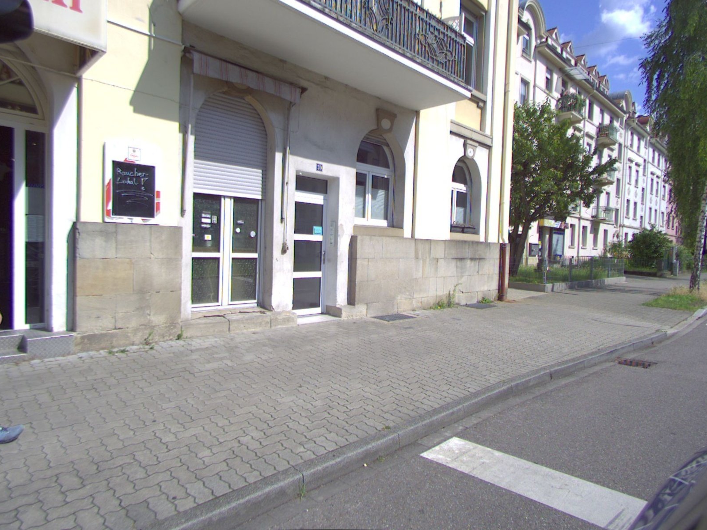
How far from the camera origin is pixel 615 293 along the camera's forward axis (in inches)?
608

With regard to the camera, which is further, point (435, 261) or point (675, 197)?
point (675, 197)

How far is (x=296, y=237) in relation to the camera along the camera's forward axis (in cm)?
761

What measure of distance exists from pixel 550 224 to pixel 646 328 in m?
22.5

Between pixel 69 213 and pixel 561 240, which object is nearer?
pixel 69 213

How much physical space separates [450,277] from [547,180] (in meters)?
7.40

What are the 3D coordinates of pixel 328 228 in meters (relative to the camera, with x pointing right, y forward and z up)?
(-0.46, 8.16, 0.65)

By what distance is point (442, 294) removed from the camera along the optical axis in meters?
10.2

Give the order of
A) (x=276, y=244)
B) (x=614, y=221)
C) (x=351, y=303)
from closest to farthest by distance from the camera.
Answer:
(x=276, y=244) < (x=351, y=303) < (x=614, y=221)

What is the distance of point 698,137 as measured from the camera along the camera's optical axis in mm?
15757

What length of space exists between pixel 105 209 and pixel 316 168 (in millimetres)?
3465

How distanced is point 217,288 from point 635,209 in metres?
50.1

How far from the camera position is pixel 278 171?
6.93 meters

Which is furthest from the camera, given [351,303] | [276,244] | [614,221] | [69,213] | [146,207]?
[614,221]

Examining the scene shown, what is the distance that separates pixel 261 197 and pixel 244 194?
327 millimetres

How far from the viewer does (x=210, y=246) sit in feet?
21.1

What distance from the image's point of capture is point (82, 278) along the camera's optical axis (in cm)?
484

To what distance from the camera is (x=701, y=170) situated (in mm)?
16689

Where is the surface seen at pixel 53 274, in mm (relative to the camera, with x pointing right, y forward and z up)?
(-3377, 4779, -98)

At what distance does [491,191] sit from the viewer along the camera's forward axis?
11816 millimetres

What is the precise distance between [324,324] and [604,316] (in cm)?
702

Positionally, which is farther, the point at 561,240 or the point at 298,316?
the point at 561,240

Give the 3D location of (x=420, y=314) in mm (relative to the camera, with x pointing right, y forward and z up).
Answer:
(1354, 8973, -965)
